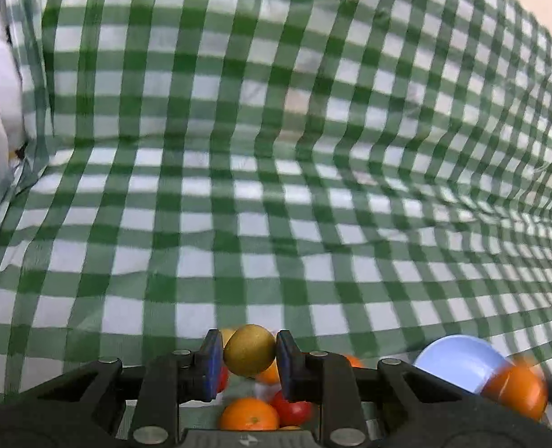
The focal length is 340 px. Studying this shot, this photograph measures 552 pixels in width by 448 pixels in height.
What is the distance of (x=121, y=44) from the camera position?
0.326m

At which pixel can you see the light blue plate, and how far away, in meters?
(456, 366), 0.286 meters

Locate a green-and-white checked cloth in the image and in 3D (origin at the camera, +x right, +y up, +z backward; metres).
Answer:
[260,208], at (-0.018, 0.018, -0.382)

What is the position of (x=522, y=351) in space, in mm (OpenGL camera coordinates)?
(341, -160, -340)

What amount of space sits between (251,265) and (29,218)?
0.240 m

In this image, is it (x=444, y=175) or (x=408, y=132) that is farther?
(x=444, y=175)

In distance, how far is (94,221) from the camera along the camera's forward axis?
29.9cm

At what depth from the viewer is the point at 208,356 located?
10.6cm

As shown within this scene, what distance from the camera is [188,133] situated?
0.415 m

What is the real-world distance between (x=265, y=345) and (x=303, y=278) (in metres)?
0.189

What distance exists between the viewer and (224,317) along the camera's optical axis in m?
0.271

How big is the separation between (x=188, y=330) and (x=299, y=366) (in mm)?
176

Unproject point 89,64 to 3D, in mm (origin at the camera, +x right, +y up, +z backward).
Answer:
(-217, 199, -325)

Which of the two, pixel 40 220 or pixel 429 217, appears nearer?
pixel 40 220

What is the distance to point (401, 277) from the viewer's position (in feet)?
1.200

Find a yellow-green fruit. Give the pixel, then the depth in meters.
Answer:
(250,355), 0.134 meters

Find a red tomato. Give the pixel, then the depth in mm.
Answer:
(293,409), 211 mm

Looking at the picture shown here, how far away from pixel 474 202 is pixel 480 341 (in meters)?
0.364

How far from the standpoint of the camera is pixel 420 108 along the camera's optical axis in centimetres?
47.3

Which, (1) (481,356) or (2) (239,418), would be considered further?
(1) (481,356)

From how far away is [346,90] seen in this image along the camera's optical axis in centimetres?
43.7
